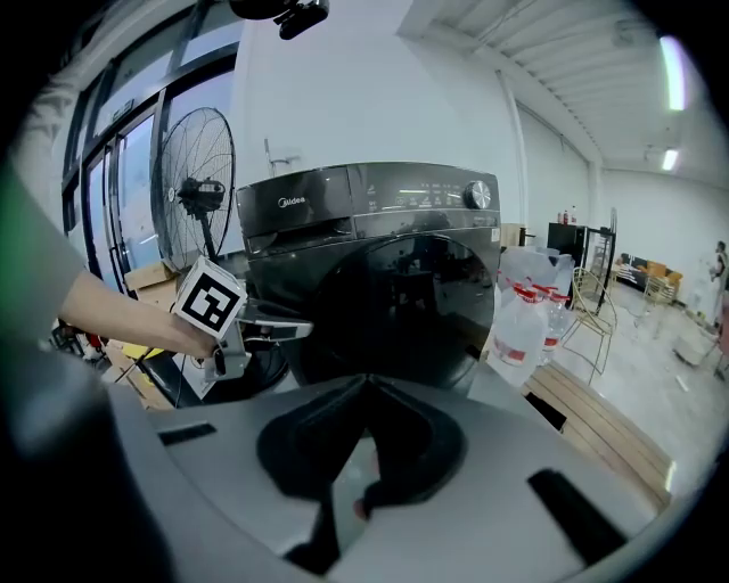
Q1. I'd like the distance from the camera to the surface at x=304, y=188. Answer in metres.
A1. about 0.261 m

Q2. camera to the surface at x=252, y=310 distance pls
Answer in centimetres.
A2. about 21.7 cm

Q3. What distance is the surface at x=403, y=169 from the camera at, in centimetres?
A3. about 28.0 cm

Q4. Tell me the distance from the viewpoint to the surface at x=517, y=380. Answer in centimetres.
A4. about 69.0 cm

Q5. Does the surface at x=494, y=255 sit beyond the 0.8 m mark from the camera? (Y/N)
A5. N

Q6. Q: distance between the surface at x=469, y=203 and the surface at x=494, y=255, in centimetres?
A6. about 16.8 cm

